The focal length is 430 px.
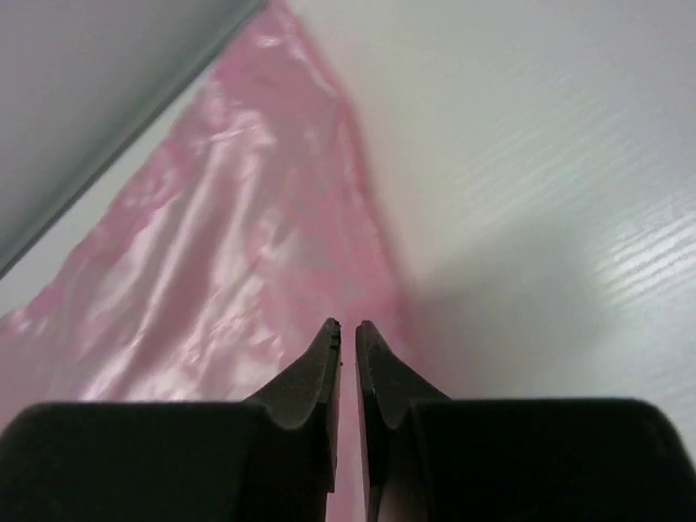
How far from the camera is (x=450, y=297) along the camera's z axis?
0.219m

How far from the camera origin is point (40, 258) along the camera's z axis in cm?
38.9

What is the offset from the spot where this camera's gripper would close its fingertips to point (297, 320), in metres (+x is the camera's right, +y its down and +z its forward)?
(-0.031, 0.010, 0.102)

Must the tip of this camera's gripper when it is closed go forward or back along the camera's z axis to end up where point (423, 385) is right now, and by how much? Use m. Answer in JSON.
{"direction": "back", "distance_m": 0.059}

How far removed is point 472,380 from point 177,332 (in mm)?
184

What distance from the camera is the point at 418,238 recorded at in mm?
229

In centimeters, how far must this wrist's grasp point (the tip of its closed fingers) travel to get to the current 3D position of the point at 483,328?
9.2

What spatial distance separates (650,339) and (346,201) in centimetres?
16.3

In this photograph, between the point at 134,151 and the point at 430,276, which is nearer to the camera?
the point at 430,276

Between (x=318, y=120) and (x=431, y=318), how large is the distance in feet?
0.451

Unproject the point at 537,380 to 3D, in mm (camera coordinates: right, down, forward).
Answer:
(86, 54, 199)

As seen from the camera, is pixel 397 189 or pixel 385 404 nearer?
pixel 385 404

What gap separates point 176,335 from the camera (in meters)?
0.274

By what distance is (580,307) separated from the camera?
19.4 cm

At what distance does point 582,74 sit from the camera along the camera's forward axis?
0.200 meters

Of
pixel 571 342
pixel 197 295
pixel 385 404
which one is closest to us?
pixel 385 404

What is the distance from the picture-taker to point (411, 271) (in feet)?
0.752

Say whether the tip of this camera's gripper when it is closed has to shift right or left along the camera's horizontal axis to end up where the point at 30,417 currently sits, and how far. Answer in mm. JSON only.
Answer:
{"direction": "left", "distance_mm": 24}

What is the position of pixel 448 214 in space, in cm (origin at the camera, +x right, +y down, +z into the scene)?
(5.0, -2.6, 22.3)

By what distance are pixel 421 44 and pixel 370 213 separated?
9.8 centimetres

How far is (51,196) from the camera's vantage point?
39.8cm

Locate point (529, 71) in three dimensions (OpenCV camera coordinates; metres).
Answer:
(0.087, -0.096, 0.210)

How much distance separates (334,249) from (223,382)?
105 mm

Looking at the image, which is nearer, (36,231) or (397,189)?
(397,189)

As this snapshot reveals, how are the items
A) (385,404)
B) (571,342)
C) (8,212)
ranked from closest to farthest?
1. (385,404)
2. (571,342)
3. (8,212)

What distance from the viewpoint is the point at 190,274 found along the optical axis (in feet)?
0.917

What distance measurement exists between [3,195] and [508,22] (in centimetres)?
43.0
